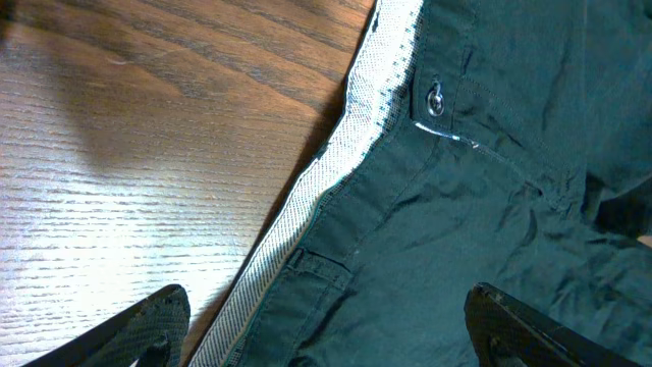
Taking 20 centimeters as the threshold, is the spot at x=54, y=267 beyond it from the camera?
no

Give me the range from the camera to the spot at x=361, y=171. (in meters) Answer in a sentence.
From the viewpoint of this photo, the spot at x=361, y=171 is 0.203 meters away.

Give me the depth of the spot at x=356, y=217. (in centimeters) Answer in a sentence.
The spot at x=356, y=217 lies at roughly 20.9 centimeters from the camera.

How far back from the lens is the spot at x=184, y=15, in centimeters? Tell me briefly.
The depth of the spot at x=184, y=15 is 13.9 centimeters.

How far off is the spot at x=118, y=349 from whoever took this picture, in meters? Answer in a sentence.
The range from the camera to the spot at x=118, y=349 is 0.065 meters.

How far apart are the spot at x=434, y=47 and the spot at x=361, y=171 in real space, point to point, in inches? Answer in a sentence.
The actual distance between the spot at x=434, y=47 and the spot at x=361, y=171 is close to 3.5 inches.

